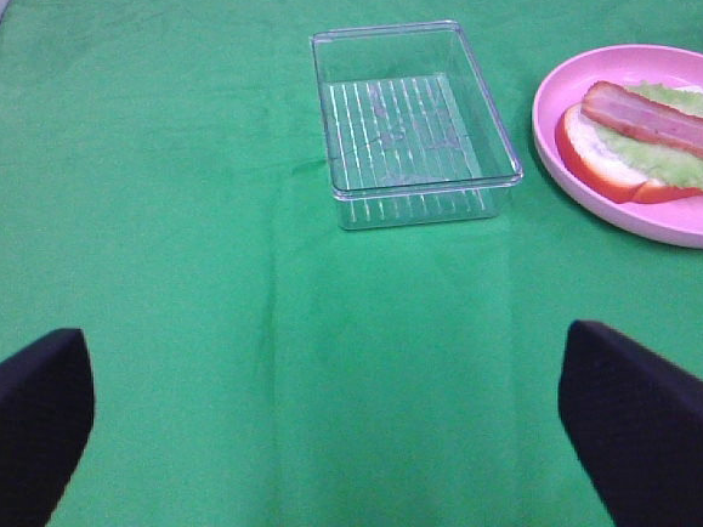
Side offset from my fingertips to the bacon strip @ (641, 119)? Report lengths in mm. Tell me briefly.
=> 250 millimeters to the right, roughly.
how far in front of the tool tip is the bacon strip @ (641, 119), along the approach
Report lengths in mm. Tell me briefly.
=> 357 millimeters more.
